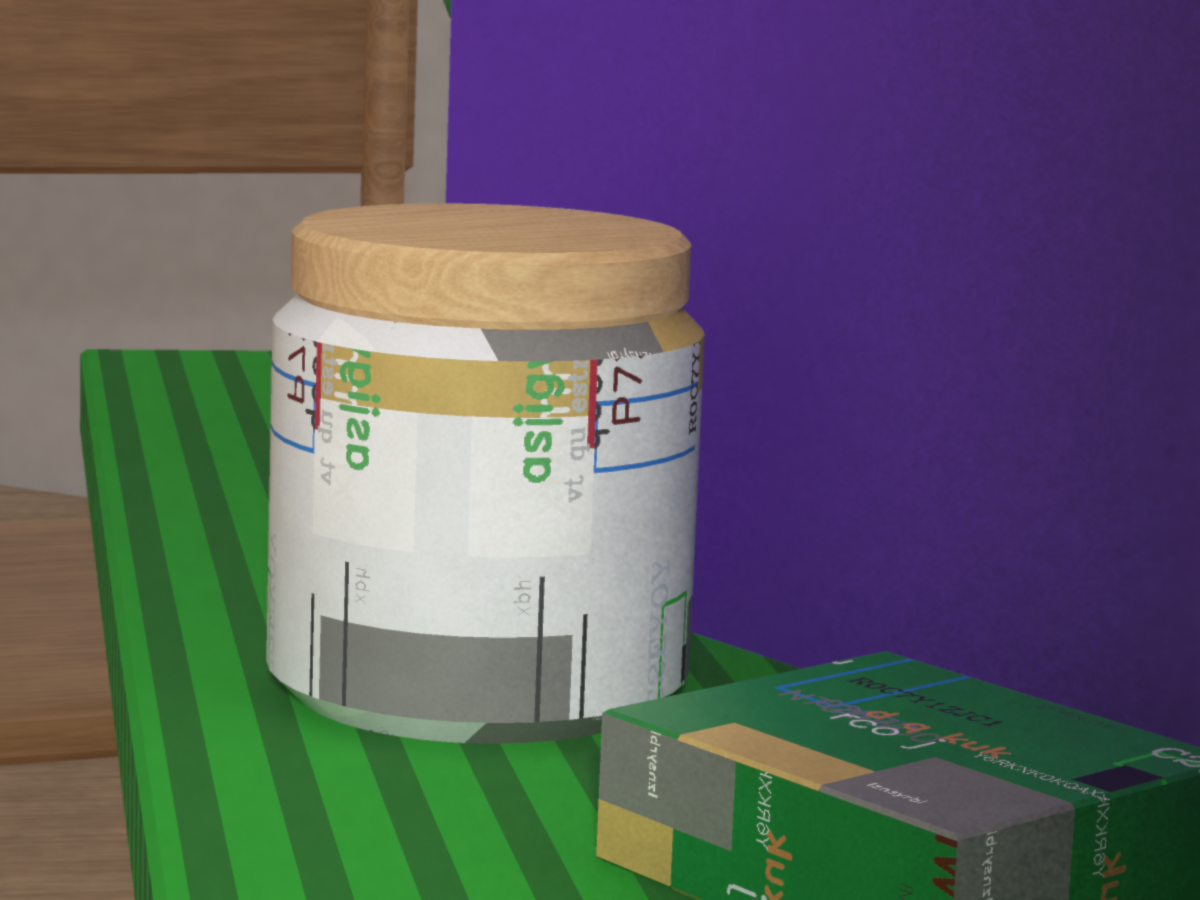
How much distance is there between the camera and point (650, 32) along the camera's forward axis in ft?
2.217

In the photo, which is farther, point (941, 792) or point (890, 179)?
point (890, 179)

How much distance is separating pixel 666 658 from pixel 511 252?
9.1cm

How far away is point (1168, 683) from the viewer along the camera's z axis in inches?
22.84

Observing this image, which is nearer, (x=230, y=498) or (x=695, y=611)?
(x=695, y=611)

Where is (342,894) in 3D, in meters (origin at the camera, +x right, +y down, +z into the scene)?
(-0.043, 0.075, 0.507)

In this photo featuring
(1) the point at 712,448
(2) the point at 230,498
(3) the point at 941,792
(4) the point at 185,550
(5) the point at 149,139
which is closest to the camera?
(3) the point at 941,792

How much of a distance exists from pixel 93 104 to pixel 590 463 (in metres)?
1.328

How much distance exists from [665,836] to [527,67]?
0.252m

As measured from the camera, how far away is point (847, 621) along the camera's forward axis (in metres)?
0.646

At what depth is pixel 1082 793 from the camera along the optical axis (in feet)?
1.595

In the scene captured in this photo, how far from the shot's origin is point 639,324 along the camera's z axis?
591 millimetres

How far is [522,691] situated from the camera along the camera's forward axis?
58.7cm

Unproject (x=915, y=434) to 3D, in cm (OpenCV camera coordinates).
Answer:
(6.5, -0.3, 62.5)

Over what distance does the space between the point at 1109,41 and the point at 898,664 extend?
0.126m

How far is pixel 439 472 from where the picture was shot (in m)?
0.578

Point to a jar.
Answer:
(483,469)

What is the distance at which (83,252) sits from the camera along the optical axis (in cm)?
402.5
